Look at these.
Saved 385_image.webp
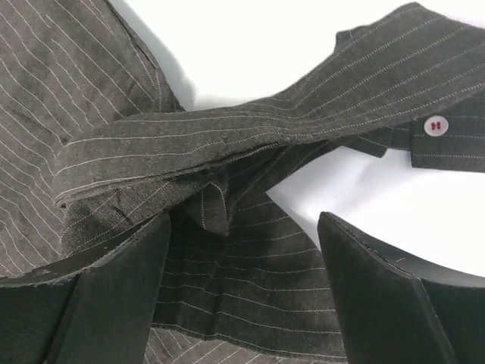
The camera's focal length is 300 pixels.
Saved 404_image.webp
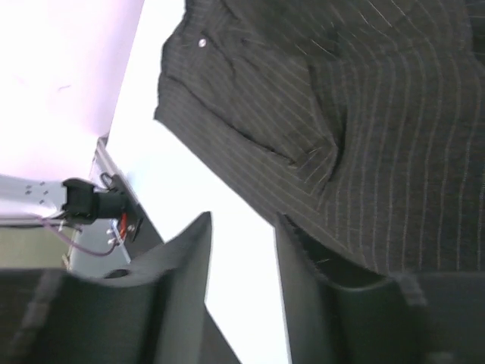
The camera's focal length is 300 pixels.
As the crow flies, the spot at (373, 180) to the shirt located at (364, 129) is 4.9cm.
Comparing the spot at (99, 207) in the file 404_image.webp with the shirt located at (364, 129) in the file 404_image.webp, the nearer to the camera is the shirt located at (364, 129) in the file 404_image.webp.
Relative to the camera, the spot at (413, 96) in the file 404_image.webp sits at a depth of 24.3cm.
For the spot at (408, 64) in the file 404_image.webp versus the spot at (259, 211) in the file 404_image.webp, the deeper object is the spot at (259, 211) in the file 404_image.webp.
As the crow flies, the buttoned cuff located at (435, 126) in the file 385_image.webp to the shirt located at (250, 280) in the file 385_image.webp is 12.8cm.
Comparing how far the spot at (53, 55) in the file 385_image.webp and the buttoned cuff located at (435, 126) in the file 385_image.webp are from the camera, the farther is the spot at (53, 55) in the file 385_image.webp.
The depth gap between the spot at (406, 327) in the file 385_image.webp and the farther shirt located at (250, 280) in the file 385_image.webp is 9.9cm.
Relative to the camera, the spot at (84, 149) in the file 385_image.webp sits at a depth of 14.3cm.
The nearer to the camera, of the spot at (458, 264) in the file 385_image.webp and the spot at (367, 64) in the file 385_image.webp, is the spot at (367, 64) in the file 385_image.webp.
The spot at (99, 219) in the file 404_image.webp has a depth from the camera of 63.9cm.
